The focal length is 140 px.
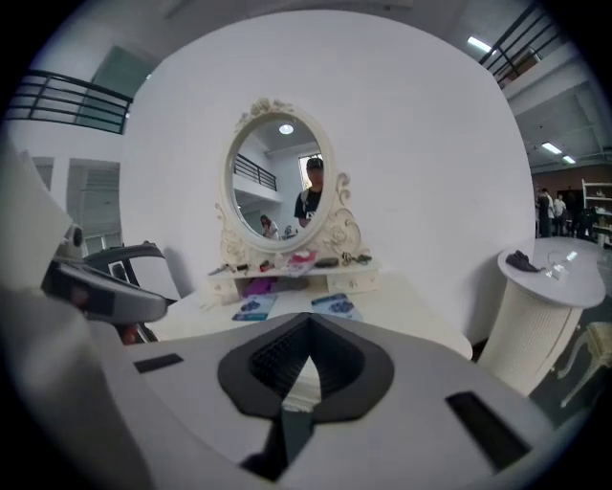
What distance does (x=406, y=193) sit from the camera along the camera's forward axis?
0.479 metres

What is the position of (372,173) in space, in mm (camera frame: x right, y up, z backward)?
(239, 264, -489)

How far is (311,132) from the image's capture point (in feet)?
1.625

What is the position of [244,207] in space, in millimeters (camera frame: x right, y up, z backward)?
(-299, 168, -625)

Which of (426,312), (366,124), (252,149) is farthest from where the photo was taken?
(252,149)

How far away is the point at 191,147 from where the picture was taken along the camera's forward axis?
1.927 feet

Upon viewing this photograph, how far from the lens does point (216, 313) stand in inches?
16.30

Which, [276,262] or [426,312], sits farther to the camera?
[276,262]

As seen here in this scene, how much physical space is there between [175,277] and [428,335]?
4.247ft

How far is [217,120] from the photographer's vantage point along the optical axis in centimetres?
53.6

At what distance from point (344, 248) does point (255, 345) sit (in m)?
0.509

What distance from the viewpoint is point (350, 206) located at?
52.1 cm

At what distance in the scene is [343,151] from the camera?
49.0cm

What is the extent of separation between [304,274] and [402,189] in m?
0.479

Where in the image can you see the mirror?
[279,183]

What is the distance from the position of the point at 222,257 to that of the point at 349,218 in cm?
63.0

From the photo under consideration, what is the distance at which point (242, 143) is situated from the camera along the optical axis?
1.877 feet

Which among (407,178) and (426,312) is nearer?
(426,312)
